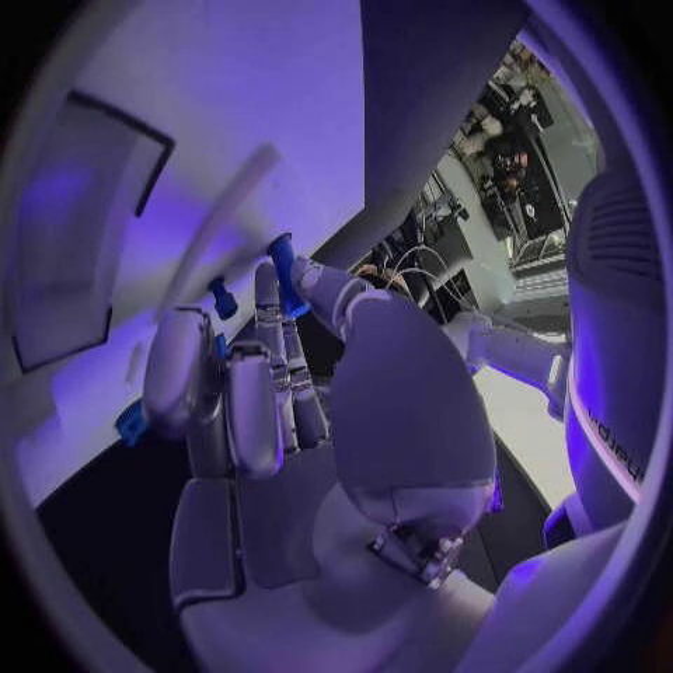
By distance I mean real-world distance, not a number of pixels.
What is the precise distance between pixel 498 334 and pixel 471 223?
109.46 inches

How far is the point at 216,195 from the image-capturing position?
0.063 metres

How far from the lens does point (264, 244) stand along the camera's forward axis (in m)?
0.123

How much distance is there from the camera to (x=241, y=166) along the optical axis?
6.2 centimetres

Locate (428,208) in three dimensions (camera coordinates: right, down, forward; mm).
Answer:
(713, -753, 1192)

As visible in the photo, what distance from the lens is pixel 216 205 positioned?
0.218ft

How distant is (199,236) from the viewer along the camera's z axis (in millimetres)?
71

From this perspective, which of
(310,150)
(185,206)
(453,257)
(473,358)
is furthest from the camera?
(453,257)

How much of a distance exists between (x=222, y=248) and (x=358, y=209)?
0.550 feet

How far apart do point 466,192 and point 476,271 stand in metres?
0.978

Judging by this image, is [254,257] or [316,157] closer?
[316,157]

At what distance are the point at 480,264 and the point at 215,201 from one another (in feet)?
10.491

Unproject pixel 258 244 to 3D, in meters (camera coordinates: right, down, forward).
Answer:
(-0.050, -0.049, 0.117)

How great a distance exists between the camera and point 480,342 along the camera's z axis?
0.373m

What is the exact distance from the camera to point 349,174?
128 millimetres

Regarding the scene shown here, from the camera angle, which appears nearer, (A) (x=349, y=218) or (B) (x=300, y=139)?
(B) (x=300, y=139)

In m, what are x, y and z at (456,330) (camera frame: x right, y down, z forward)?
(0.304, -0.008, 0.409)

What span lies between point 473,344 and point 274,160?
0.487 m

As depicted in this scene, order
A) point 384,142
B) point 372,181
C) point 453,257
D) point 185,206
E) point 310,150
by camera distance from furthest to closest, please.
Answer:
1. point 453,257
2. point 372,181
3. point 384,142
4. point 310,150
5. point 185,206

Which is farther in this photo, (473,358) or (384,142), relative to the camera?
(473,358)

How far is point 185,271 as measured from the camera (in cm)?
8.0

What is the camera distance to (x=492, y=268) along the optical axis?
2202mm
